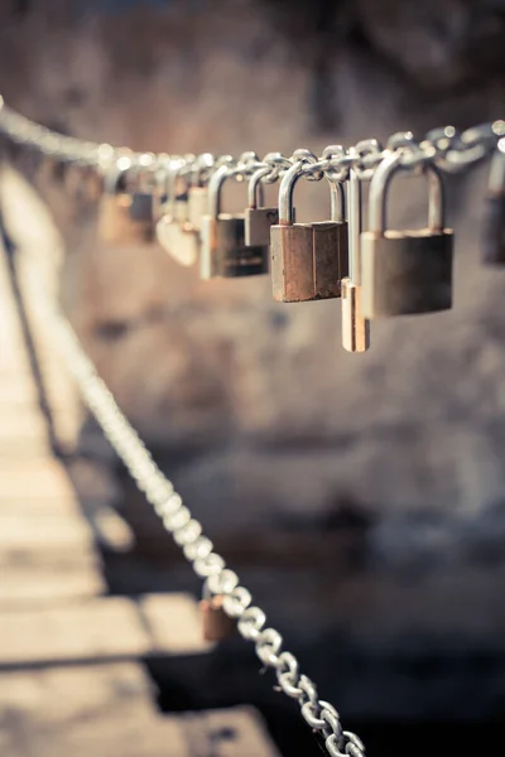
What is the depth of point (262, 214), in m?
0.90
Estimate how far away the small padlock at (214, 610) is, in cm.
105.2
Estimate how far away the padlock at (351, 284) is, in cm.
76.1
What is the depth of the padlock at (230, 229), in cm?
96.1
